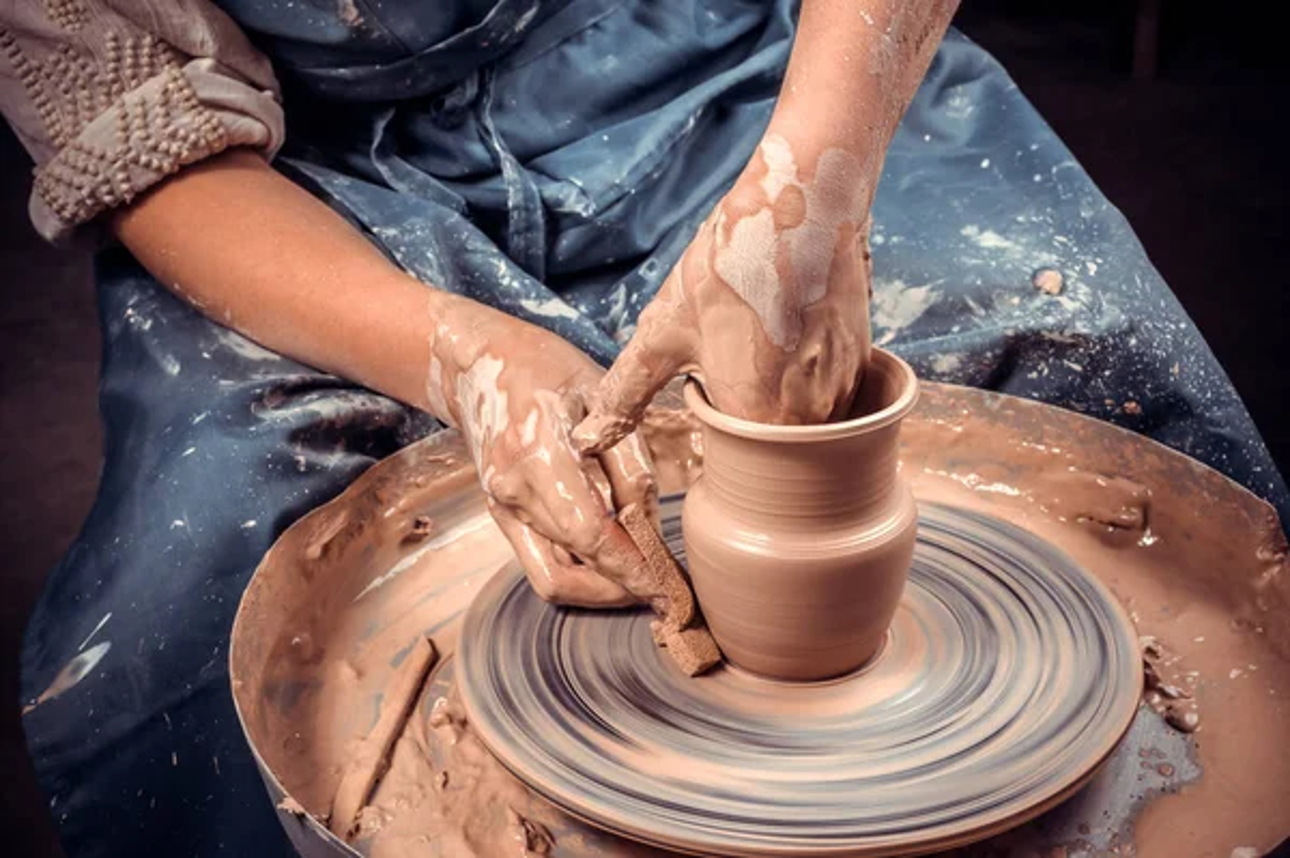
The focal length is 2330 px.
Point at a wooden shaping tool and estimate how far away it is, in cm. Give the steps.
Location: (381, 738)
Endpoints: (334, 833), (428, 639)
Apparent size = sqrt((428 - 334)^2 + (833 - 639)^2) = 216 px
True size: about 9.1 cm
Distance = focal length * true size / apparent size = 2330 * 9.1 / 216 = 98.2 cm
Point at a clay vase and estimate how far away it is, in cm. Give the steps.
Location: (803, 530)
Endpoints: (768, 676), (876, 349)
Apparent size = sqrt((876 - 768)^2 + (676 - 349)^2) = 344 px
True size: about 14.4 cm
Distance = focal length * true size / apparent size = 2330 * 14.4 / 344 = 97.5 cm
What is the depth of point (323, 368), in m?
1.18
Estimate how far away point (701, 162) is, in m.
1.34
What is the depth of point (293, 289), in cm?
117.6
